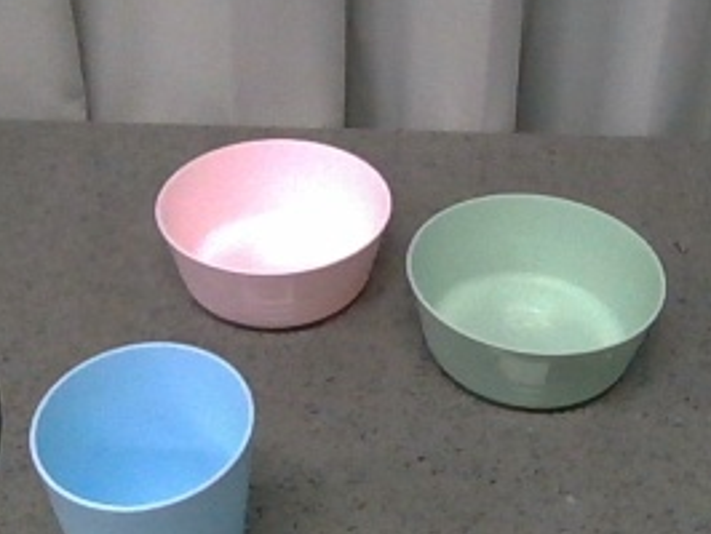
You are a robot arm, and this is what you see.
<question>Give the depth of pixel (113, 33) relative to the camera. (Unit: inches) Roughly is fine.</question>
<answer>about 27 inches</answer>
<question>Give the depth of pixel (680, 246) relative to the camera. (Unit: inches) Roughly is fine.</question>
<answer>about 24 inches</answer>
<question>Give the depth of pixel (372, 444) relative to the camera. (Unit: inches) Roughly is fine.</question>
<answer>about 19 inches</answer>
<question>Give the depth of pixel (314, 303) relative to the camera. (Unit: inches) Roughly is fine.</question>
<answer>about 21 inches</answer>
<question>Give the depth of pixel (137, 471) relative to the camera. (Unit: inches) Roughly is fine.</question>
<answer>about 17 inches</answer>
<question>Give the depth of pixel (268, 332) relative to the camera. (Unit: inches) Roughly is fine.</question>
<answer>about 21 inches</answer>
